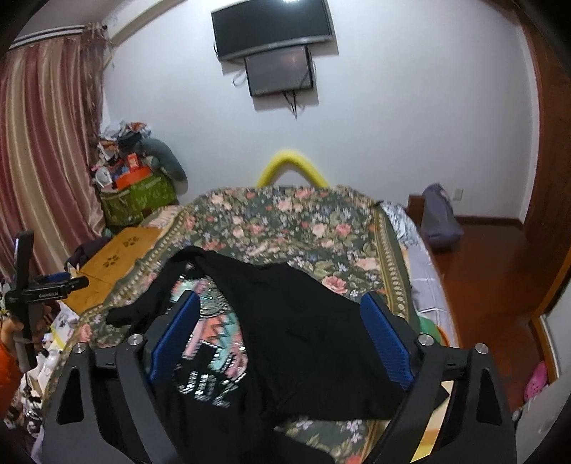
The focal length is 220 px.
Are the camera and the yellow arch less than 800 mm apart? Write "can't see it" for anything that's not in the picture. No
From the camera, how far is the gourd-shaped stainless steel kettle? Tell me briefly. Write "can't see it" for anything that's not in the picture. can't see it
Find a black shirt and give the pixel. Write "can't see it" for anything that's not in the picture. (300, 321)
